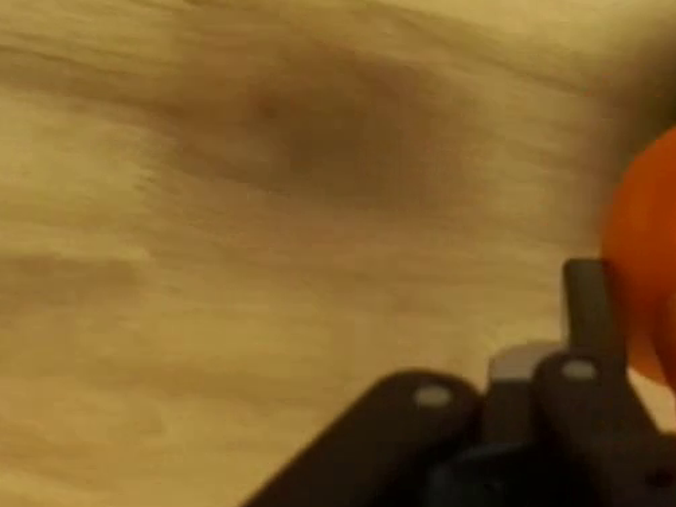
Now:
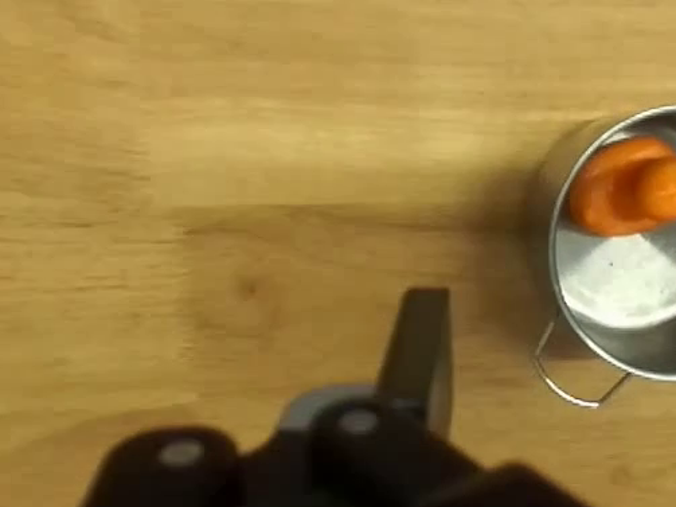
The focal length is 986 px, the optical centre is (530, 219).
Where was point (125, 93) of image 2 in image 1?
out of view
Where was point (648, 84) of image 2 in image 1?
out of view
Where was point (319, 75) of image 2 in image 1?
out of view
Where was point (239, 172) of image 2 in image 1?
out of view
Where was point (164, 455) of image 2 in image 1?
on the gripper
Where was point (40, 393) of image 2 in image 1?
out of view
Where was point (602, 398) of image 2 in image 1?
out of view
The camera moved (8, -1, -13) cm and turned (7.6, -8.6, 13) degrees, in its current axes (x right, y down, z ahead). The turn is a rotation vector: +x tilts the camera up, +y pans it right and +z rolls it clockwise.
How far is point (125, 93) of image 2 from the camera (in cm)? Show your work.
Same point in image 1: out of view, so can't triangulate
Depth ~ 36.4 cm
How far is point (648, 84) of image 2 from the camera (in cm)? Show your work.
Same point in image 1: out of view, so can't triangulate
Depth ~ 39.7 cm
